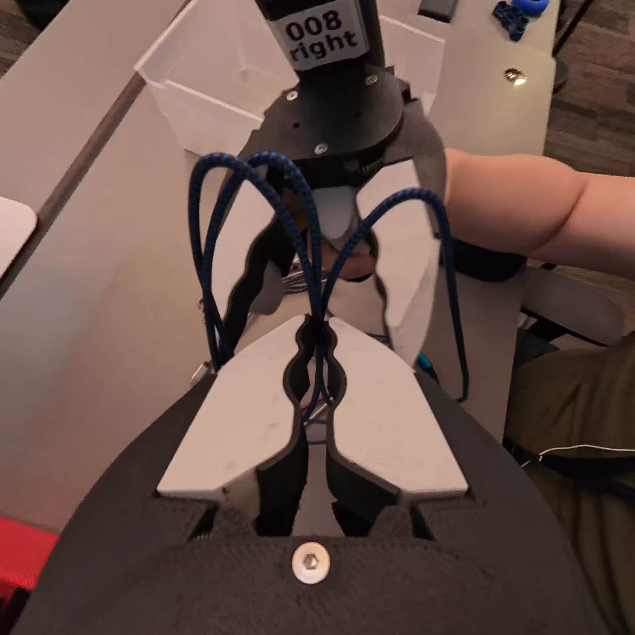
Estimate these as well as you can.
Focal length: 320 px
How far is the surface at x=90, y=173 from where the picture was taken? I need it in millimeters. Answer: 425 mm
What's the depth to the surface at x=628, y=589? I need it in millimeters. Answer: 241 mm
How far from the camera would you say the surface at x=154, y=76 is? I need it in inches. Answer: 14.6 in
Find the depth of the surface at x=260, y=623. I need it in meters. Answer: 0.041 m
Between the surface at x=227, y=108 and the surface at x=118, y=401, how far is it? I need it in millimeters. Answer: 322 mm
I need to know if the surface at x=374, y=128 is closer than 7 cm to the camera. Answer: no
